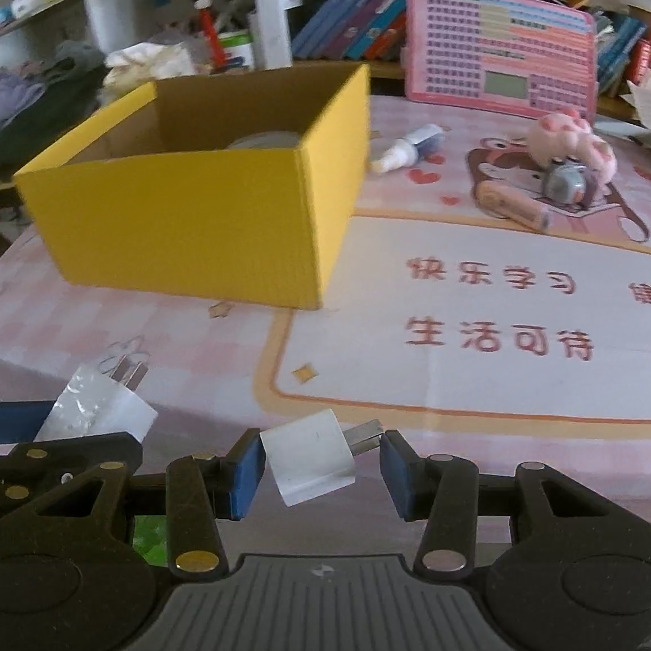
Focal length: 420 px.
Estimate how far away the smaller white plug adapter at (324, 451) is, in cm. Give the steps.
Actual size ≈ 3.9 cm
Opposite edges: (271, 470), (382, 432)
Apparent size = √((382 − 271)² + (470 − 432)²) = 117 px
Depth = focal length × actual size ÷ apparent size = 420 × 3.9 ÷ 117 = 14.0 cm
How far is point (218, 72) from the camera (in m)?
0.625
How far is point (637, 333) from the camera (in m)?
0.254
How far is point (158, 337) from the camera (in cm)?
28.5
